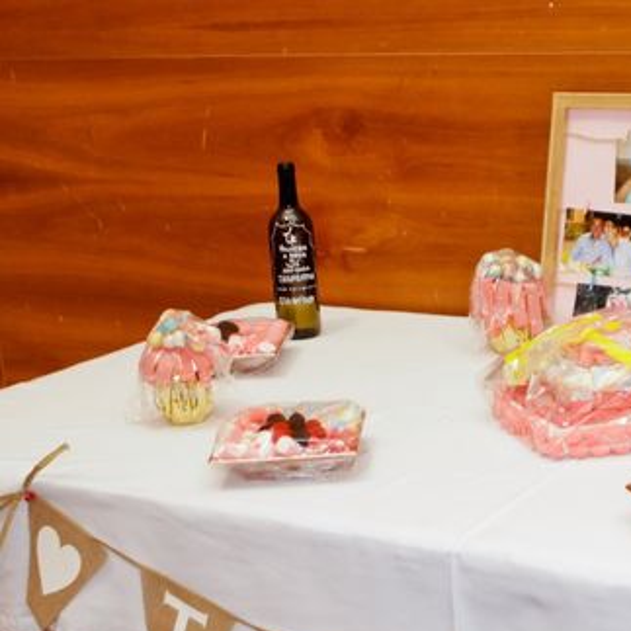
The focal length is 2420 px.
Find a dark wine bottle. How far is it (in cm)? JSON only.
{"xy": [294, 258], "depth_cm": 406.0}
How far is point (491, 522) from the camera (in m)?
3.167
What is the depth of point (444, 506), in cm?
322.9
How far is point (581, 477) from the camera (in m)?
3.322
